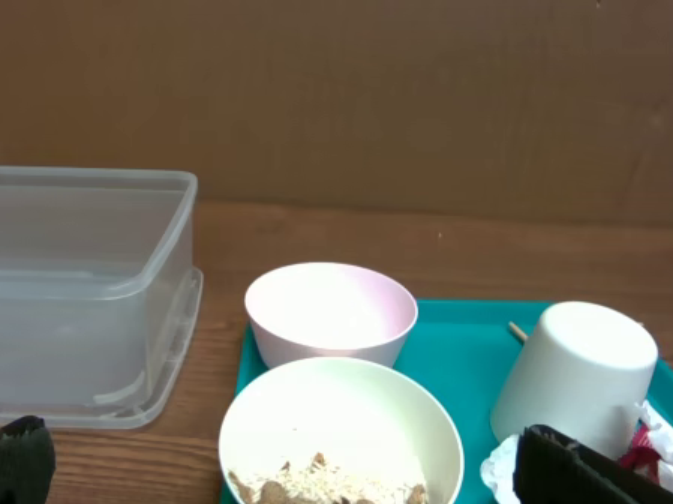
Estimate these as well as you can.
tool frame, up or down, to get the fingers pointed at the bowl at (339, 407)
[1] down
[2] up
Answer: 1
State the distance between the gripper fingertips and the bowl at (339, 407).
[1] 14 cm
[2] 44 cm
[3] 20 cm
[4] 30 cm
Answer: 3
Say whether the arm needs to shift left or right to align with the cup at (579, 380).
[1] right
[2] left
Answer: 1
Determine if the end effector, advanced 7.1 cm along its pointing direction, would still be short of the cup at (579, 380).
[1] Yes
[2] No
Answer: 1
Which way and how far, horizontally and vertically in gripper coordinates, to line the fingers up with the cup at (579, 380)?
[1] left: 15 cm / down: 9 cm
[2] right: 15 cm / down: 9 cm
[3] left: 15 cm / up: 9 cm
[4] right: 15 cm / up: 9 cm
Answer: 2
